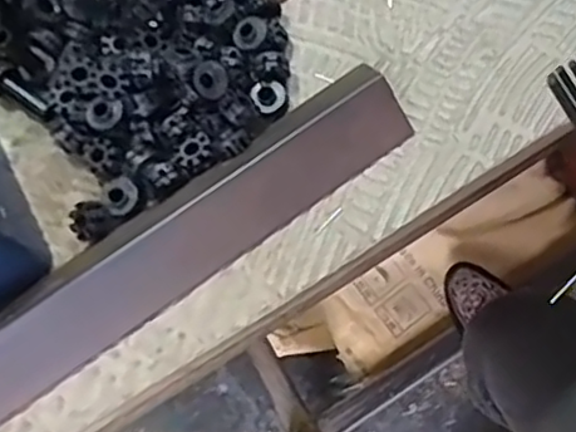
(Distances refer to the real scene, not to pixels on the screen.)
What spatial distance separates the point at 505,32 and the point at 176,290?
0.706ft

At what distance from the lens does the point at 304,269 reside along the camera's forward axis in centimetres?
36.7

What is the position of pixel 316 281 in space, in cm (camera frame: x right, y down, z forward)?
(1.7, 3.2, 36.4)

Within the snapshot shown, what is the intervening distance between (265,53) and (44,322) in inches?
6.54

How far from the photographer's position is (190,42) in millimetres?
415

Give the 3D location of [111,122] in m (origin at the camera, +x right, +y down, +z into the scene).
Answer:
(-0.082, -0.047, 0.401)

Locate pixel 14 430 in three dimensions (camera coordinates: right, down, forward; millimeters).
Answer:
(-119, 98, 383)

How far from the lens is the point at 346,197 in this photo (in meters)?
0.375

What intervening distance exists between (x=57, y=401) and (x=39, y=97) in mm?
160

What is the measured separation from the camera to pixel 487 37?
379 mm

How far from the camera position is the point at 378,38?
0.399m

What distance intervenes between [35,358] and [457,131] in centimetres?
22.7

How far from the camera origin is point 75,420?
1.235 ft

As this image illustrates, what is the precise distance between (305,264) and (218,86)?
0.331ft

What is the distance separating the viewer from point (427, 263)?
1.024 metres

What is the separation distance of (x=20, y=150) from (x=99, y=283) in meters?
0.101

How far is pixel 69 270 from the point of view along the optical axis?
0.387 meters

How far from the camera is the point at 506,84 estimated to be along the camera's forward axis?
1.208 ft
